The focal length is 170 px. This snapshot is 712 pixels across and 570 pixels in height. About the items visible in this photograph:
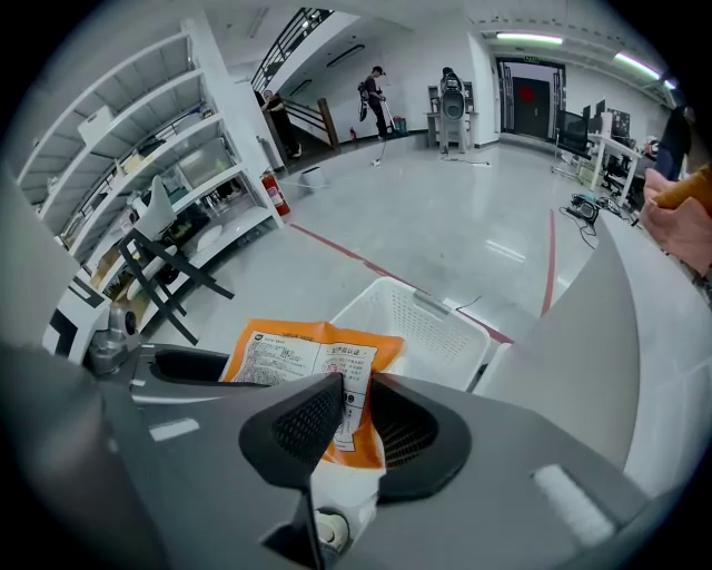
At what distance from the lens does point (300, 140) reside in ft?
9.938

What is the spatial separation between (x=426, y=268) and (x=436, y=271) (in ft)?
0.132

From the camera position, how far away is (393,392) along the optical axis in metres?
0.080

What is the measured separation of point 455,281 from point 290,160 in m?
3.914

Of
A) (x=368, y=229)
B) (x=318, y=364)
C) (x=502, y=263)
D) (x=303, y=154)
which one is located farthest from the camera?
(x=303, y=154)

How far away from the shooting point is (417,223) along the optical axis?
0.862 m

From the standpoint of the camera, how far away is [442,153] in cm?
204.9

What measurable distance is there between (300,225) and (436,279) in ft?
3.534

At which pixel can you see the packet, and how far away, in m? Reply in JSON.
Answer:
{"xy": [295, 350], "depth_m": 0.126}

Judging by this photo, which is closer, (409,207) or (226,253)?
(409,207)

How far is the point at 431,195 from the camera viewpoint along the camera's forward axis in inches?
42.17

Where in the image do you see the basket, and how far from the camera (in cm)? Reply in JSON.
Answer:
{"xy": [428, 316], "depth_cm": 33.2}

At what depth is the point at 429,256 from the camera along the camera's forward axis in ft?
2.220

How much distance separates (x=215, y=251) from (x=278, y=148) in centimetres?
298.0

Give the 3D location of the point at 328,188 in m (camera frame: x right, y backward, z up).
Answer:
(-0.312, -1.760, 1.162)

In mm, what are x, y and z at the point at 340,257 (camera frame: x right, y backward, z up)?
(-73, -819, 156)

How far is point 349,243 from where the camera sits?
0.883 m

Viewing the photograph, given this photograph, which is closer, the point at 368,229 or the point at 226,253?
the point at 368,229

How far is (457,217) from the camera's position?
819mm
